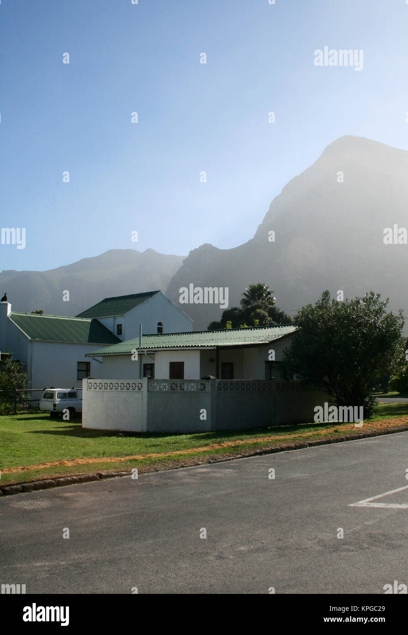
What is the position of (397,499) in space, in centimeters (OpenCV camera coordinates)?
(292, 274, 792)

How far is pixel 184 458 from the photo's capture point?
504 inches

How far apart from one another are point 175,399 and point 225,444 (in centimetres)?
517

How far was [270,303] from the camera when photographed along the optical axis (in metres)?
73.7

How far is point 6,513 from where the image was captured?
26.1 feet

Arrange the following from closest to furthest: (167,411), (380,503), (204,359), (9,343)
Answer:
(380,503), (167,411), (204,359), (9,343)

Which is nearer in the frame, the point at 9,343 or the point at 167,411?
the point at 167,411

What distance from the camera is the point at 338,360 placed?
72.7 feet

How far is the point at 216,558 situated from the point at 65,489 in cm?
505

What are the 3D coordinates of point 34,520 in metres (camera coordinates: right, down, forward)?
(-2.42, 2.88, 7.48)

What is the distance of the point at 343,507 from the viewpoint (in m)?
7.46

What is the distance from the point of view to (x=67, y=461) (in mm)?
12477

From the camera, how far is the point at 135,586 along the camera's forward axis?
4.75 metres

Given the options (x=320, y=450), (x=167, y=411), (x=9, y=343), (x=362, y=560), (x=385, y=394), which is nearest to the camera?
(x=362, y=560)

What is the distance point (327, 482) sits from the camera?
942 centimetres

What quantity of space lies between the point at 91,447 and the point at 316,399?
39.4 ft

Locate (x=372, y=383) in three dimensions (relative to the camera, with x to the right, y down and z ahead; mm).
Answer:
(7601, 2964, 23766)

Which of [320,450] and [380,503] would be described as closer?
[380,503]

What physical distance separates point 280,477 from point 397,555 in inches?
196

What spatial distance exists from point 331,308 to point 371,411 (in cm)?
524

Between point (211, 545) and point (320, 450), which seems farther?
point (320, 450)

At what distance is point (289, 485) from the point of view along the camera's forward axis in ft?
30.5
